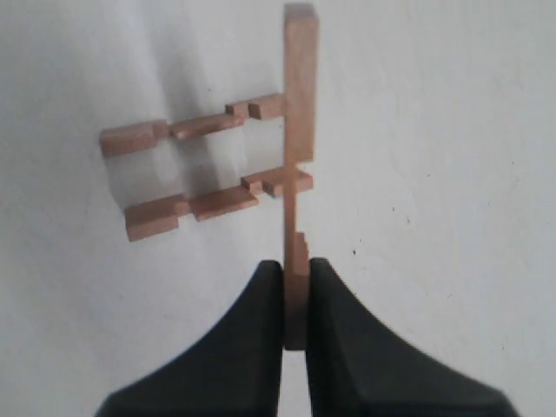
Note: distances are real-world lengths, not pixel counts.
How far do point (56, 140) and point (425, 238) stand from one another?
189 mm

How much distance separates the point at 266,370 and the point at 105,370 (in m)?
0.15

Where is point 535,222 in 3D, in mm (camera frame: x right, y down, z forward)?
(163, 20, 273)

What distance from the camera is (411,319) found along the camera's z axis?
25.3 cm

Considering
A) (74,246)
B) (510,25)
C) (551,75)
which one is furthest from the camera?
(551,75)

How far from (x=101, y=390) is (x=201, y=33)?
16.0 centimetres

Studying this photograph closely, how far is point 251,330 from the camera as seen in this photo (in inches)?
3.07

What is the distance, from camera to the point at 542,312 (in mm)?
299

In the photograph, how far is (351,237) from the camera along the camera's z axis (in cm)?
22.2

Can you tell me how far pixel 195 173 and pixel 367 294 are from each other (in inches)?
4.68

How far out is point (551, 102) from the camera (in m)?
0.25

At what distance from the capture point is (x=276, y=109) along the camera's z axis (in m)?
0.18

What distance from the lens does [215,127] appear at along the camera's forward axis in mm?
172

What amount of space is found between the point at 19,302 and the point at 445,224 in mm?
212

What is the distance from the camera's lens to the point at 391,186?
0.732ft

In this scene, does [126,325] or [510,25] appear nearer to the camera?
[126,325]

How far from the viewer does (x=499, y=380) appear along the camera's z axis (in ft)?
0.98

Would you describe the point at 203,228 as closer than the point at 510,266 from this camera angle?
Yes

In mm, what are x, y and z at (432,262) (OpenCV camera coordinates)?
(89, 41, 248)

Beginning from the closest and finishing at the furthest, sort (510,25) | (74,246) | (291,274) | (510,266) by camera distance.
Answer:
(291,274) < (74,246) < (510,25) < (510,266)

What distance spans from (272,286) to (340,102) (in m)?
0.12

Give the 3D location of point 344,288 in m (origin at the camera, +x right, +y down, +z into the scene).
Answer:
(0.015, 0.022, 0.097)

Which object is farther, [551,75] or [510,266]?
[510,266]
